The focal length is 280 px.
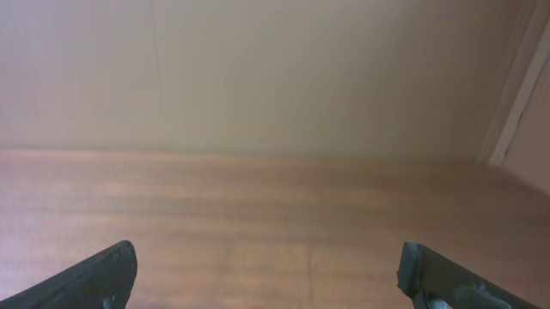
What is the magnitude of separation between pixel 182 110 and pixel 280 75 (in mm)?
228

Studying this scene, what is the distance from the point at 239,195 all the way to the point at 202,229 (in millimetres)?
105

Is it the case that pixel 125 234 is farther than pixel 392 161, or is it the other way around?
pixel 392 161

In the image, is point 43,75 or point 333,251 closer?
point 333,251

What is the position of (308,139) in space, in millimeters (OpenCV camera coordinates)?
(83, -33, 646)

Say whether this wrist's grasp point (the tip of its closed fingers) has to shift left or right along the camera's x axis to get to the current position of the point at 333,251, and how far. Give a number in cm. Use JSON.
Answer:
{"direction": "right", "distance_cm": 8.1}

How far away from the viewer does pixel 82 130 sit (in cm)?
62.6

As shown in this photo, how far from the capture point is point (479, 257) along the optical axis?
367 millimetres

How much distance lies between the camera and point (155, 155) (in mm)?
625

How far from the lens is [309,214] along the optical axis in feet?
1.46

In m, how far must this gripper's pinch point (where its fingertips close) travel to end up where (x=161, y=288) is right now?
0.27

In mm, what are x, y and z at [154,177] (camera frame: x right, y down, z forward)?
(-227, 45, 535)

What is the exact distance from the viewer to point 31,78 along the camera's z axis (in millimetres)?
577

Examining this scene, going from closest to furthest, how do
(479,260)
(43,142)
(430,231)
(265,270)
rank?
(265,270) → (479,260) → (430,231) → (43,142)

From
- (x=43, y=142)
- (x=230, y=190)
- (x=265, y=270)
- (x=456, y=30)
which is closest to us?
(x=265, y=270)

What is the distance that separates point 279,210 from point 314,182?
12.1 cm

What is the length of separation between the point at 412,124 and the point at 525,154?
23.1 centimetres

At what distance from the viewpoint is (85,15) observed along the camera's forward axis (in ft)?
1.75

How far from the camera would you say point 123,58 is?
1.860 ft

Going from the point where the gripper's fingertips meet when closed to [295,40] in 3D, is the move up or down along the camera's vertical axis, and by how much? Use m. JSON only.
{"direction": "up", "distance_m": 0.263}

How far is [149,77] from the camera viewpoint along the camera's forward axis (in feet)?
1.92

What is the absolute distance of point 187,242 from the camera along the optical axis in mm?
375

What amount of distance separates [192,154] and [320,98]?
1.029 ft

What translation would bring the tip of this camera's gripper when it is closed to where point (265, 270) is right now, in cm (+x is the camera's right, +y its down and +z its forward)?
(-0.8, 10.7, 24.1)

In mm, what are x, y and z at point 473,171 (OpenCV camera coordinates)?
(446, 39, 612)

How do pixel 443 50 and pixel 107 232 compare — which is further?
pixel 443 50

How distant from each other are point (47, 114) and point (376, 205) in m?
0.71
